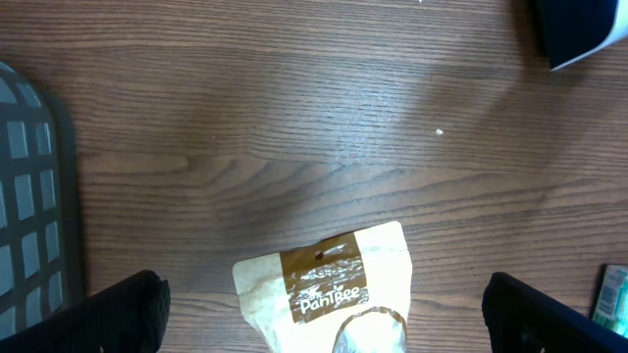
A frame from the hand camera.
[request] Based on this camera view, which vertical direction (up or down) moves the gripper toward the barcode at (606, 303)? Format: JSON
[reply] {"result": "down"}
[request] Which direction, right or left, gets the barcode over to the tan label? Format: JSON
[reply] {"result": "left"}
[request] If the camera-carrying gripper advances 3 inches, do the fingertips travel past the point even with the tan label? Format: JSON
[reply] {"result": false}
[request] Determine whether a 9 inches forward translation of the gripper leaves the fingertips short of the point level with the barcode. Format: JSON
[reply] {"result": false}
